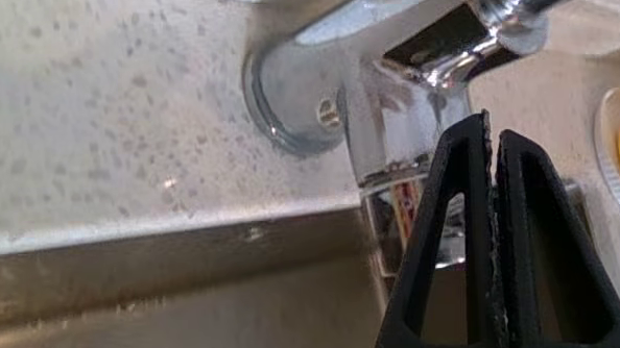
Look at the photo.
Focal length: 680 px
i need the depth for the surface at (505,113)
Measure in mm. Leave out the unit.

411

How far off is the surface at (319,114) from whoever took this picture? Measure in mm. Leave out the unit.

276

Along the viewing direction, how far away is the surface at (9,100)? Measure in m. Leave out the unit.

0.221

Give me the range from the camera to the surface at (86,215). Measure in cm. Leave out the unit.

22.8

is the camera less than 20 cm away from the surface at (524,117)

No.

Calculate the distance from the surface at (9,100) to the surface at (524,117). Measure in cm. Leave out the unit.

30.7

